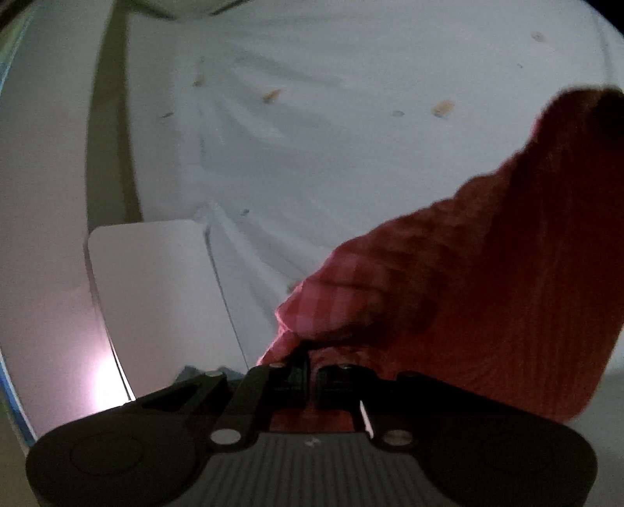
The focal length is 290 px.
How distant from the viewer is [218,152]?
90.6 cm

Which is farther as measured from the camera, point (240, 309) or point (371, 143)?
point (240, 309)

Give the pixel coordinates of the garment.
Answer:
(468, 273)

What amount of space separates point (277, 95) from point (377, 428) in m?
0.954

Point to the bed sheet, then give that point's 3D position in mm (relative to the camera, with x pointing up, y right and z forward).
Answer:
(351, 137), at (387, 111, 714)

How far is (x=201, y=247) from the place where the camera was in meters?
0.951

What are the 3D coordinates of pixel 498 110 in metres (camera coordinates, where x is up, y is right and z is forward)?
(0.430, 0.478, 0.527)

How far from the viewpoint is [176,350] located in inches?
30.49

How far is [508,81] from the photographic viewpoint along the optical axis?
19.25 inches

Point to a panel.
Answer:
(164, 293)

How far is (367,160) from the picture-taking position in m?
0.707

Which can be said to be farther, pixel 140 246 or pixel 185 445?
pixel 140 246

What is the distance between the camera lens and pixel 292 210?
82.8cm

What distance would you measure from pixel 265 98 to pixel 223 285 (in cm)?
66.5

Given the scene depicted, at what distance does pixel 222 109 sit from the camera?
868mm

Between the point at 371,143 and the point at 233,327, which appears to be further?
the point at 233,327

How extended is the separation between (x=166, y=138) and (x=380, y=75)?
2.493 ft

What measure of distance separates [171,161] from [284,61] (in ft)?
1.730

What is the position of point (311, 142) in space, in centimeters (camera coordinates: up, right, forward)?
(39.3, 0.2, 76.6)

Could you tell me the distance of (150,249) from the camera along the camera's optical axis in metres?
0.780
